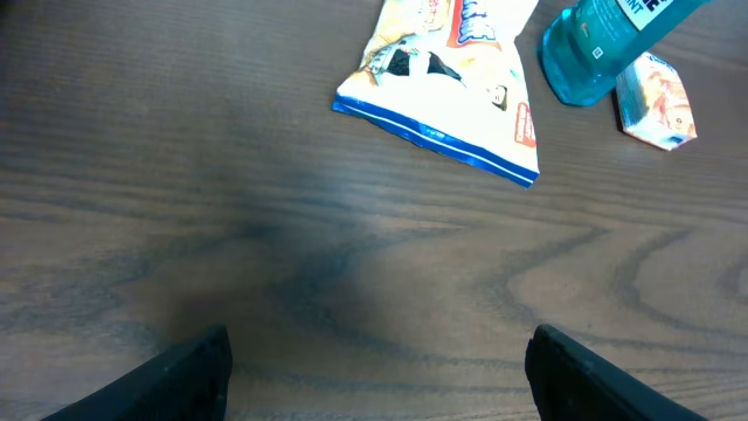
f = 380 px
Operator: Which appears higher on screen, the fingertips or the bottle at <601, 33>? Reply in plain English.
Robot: In the 2D image, the bottle at <601, 33> appears higher than the fingertips.
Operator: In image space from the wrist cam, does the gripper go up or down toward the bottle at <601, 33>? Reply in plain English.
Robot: Go up.
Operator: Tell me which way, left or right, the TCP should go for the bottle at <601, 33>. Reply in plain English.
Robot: That's right.
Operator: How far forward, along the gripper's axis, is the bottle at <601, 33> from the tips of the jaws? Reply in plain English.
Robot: Approximately 217 mm.
